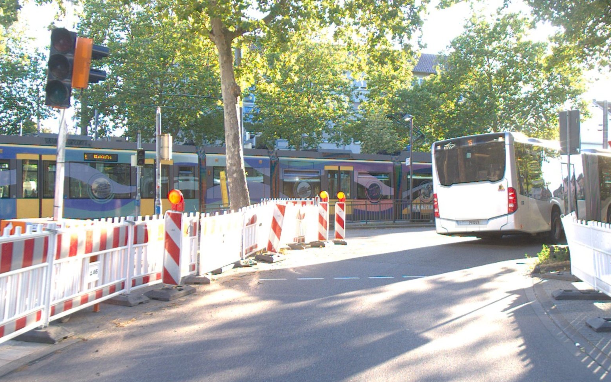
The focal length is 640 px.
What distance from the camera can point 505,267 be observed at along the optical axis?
1360 cm

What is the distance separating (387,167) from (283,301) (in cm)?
2181

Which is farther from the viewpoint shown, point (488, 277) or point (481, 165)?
point (481, 165)

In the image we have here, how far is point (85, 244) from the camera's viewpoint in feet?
23.3

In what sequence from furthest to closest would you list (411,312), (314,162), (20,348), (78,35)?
(314,162) > (411,312) > (78,35) > (20,348)

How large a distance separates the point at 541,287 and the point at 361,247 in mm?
7410

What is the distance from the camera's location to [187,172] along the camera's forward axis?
25.4 m

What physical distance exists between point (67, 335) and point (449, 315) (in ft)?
15.4

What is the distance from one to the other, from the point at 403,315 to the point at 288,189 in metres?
19.7

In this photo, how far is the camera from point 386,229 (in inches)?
1012

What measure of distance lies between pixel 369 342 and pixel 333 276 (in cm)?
499

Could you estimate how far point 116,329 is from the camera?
7.00 metres

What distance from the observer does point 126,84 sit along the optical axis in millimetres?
42548

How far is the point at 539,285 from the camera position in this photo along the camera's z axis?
11.1 meters

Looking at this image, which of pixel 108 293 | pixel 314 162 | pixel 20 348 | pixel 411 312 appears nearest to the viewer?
pixel 20 348

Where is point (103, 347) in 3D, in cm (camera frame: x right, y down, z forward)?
(-199, 146, 626)

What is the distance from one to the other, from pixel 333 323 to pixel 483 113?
46.7m

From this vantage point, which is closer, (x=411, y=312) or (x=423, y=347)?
(x=423, y=347)

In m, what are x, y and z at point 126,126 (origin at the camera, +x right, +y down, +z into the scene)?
(-12.69, -4.36, 45.11)

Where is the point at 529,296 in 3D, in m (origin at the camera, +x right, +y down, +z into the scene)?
(3.52, 1.58, 9.97)

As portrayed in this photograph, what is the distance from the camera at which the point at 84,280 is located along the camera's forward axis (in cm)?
719

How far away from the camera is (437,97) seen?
55419 mm

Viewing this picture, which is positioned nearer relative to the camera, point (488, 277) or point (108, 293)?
point (108, 293)
